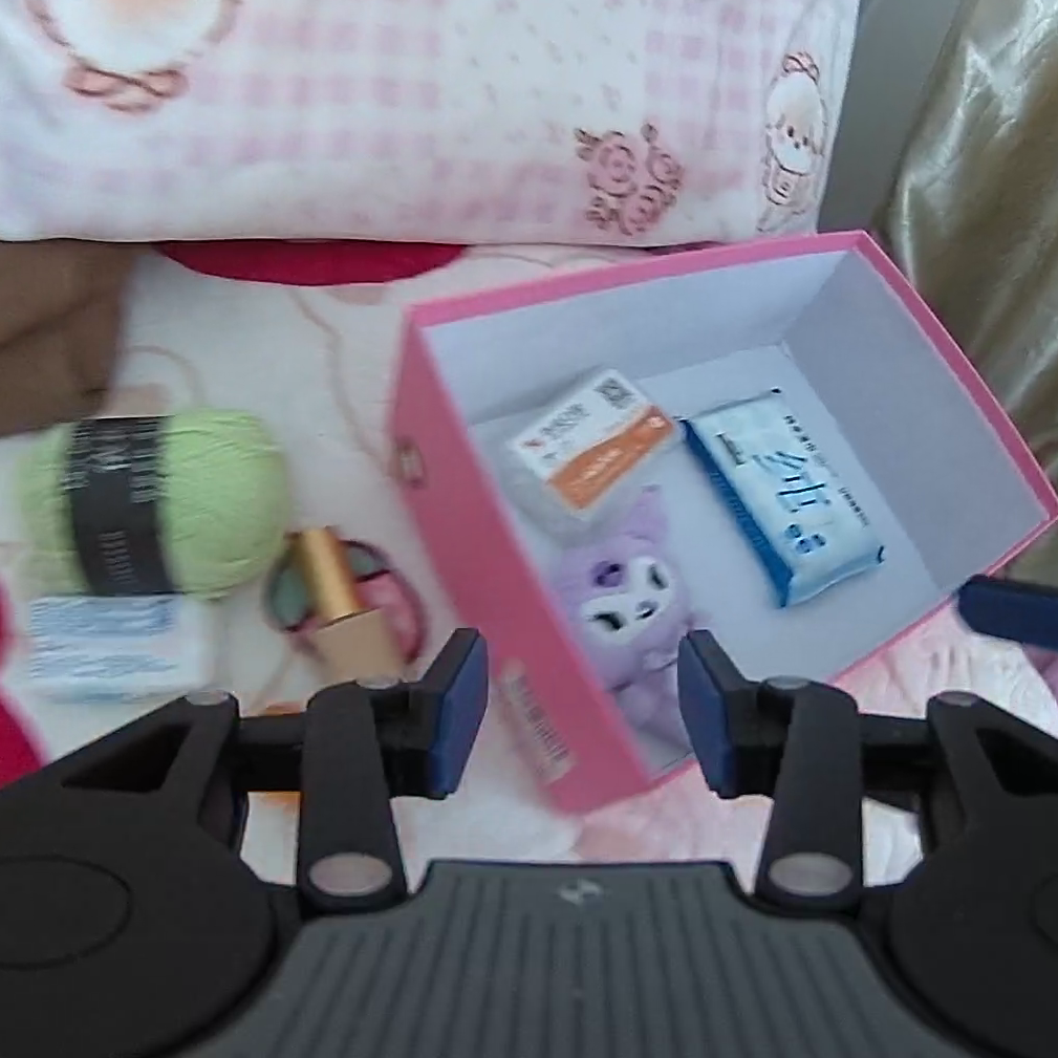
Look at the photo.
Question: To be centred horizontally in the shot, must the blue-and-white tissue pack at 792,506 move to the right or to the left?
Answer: Left

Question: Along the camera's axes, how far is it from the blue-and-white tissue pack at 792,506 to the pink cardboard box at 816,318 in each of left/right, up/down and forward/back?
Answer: Right: 37 mm, up: 117 mm, forward: 67 mm

